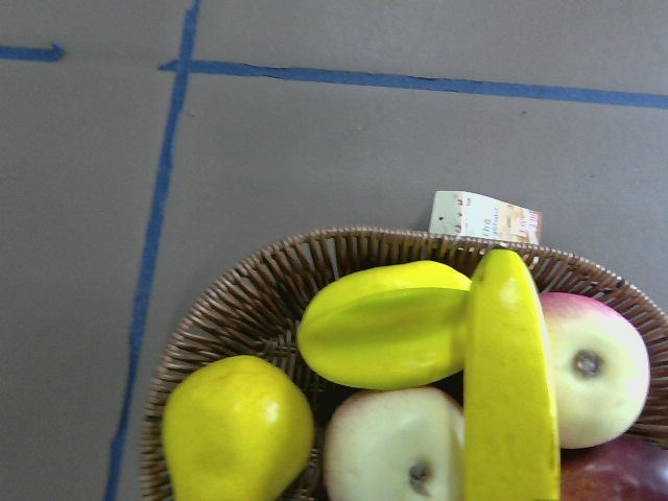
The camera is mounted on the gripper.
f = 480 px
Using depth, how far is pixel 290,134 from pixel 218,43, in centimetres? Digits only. 8.7
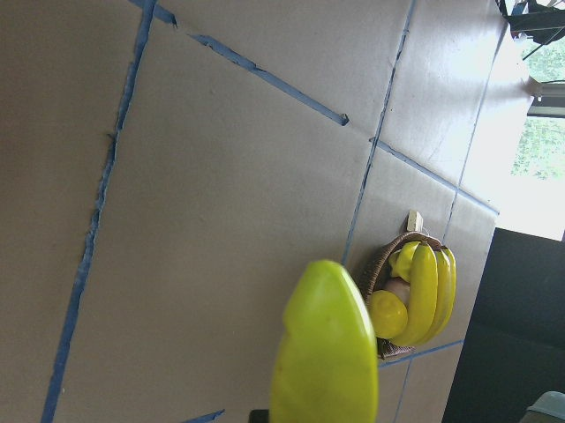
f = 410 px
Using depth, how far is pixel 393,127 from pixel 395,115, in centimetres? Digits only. 1.9
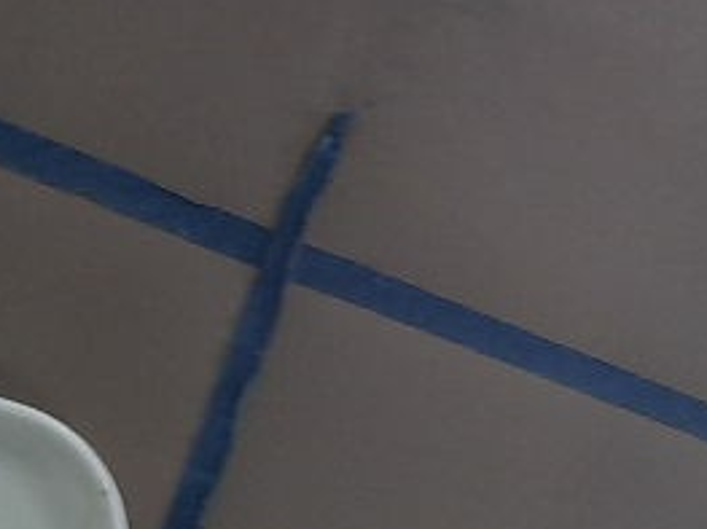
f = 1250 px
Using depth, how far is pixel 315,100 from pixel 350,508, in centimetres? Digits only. 10.1
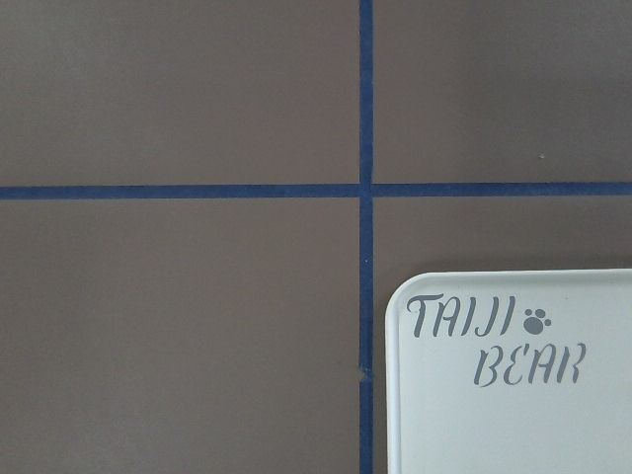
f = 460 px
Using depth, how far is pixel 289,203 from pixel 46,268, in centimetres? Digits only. 18.9
